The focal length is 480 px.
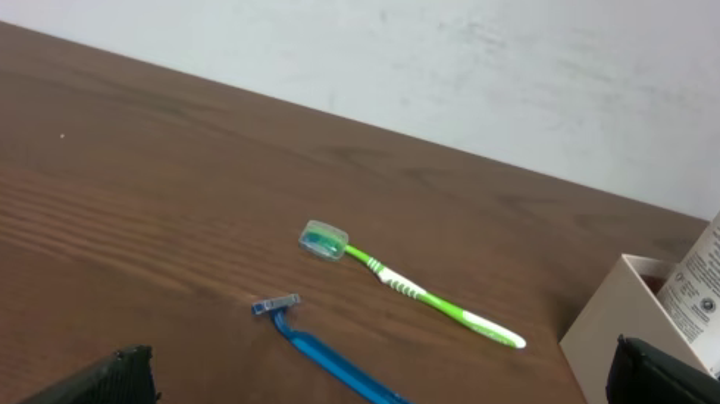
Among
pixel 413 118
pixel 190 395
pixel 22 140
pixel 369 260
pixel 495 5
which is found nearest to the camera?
pixel 190 395

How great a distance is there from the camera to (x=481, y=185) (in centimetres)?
55.4

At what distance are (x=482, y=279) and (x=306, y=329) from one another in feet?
0.556

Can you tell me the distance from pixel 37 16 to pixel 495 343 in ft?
2.080

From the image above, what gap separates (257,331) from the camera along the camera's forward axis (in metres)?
0.304

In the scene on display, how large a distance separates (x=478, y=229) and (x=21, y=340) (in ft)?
1.218

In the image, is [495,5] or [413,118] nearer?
[495,5]

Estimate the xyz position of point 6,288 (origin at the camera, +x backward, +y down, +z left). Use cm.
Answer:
(-28.4, 5.1, 20.8)

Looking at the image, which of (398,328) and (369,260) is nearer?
(398,328)

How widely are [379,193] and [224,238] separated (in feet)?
0.562

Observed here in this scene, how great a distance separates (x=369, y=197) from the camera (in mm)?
471

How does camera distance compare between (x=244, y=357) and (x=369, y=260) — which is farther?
(x=369, y=260)

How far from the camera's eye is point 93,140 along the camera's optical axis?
43.1 centimetres

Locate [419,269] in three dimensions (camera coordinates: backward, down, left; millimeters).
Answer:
(-398, 56, -50)

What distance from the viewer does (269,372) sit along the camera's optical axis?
0.282 meters

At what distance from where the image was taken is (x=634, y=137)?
589mm

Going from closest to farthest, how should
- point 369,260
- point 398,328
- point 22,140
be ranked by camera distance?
point 398,328
point 369,260
point 22,140

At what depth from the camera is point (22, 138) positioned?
0.406 m

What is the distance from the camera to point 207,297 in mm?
317

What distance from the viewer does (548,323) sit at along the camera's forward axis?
0.381m

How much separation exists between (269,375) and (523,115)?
45.2 cm

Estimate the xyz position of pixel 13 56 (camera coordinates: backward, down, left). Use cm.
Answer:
(-52.1, -15.8, 37.6)

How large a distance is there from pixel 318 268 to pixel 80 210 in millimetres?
179
